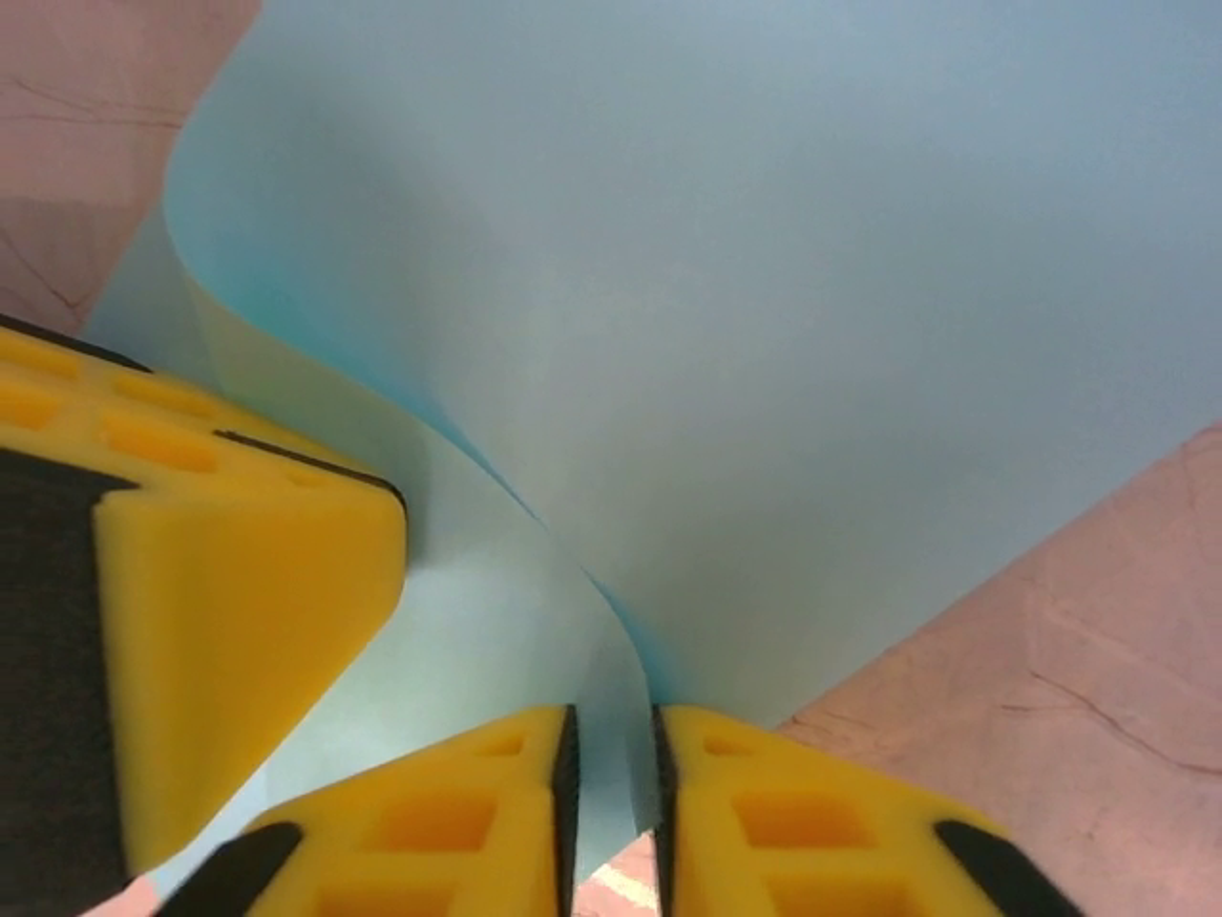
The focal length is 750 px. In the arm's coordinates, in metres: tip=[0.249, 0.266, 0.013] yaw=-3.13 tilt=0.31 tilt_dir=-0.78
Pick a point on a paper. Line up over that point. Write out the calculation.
Paper: pixel (766, 325)
Going straight down, the gripper lands at: (617, 734)
Error right in the picture ≈ 0.017 m
Error up in the picture ≈ 0.051 m
Picture right, in the arm's axes = (cos(yaw), sin(yaw)) = (cos(-3.13), sin(-3.13)) = (-1.000, -0.012)
Picture up, in the arm's axes = (-sin(yaw), cos(yaw)) = (0.012, -1.000)
Move = error right × picture right + error up × picture up = 0.017 × (-1.000, -0.012) + 0.051 × (0.012, -1.000) = (-0.016, -0.051) m
Target = tip + move = (0.249, 0.266) + (-0.016, -0.051) = (0.233, 0.215) m
Distance to move = √((-0.016)² + (-0.051)²) = 0.053 m
Lined up to begin with (within 0.02 m)? 0.053 ≥ 0.02, so no
